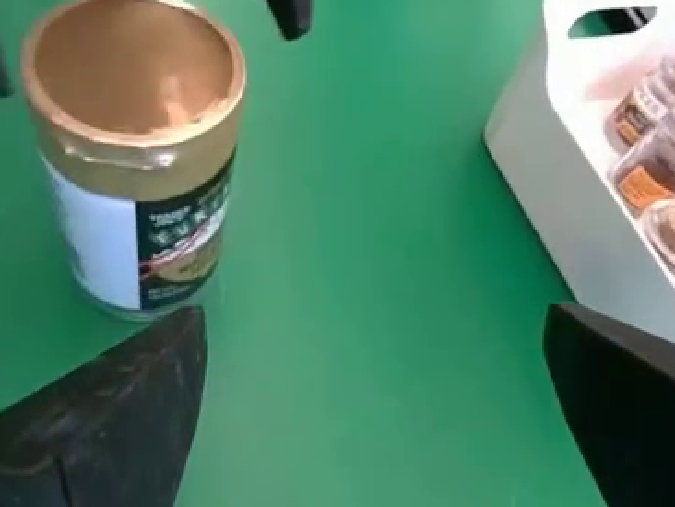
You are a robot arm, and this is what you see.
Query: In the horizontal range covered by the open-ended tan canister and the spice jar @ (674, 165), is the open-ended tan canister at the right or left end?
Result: left
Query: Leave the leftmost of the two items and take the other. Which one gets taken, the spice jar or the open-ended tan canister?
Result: the spice jar
